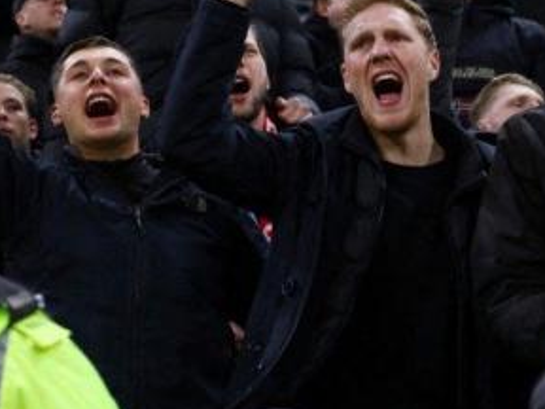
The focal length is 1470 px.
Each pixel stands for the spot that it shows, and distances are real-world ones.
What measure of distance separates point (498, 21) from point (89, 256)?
2.76m

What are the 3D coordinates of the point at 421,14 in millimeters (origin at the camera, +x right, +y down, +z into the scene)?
(452, -579, 4460)

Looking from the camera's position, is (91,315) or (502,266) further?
(91,315)

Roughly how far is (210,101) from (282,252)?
45 centimetres

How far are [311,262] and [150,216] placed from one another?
0.81 meters

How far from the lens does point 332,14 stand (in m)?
7.04

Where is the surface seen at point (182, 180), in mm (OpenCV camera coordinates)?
(-277, -73, 4580)

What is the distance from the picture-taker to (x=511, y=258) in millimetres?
3353

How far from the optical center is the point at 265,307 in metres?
3.95

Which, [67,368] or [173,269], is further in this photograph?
[173,269]

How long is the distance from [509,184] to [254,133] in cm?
88

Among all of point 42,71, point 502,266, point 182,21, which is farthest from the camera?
point 42,71

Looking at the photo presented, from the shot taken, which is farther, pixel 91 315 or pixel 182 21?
pixel 182 21

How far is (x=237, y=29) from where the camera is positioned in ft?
12.7

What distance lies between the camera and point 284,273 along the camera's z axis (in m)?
3.95

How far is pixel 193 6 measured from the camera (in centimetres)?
614

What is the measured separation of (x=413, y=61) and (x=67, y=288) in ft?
4.02

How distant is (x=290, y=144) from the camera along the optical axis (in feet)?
13.5

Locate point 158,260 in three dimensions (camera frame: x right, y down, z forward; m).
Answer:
(-0.34, 0.17, 4.45)

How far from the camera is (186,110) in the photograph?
3.89 m

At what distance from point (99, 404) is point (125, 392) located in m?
2.26

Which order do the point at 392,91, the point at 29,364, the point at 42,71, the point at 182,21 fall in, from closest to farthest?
the point at 29,364, the point at 392,91, the point at 182,21, the point at 42,71

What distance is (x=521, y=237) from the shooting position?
3.36m
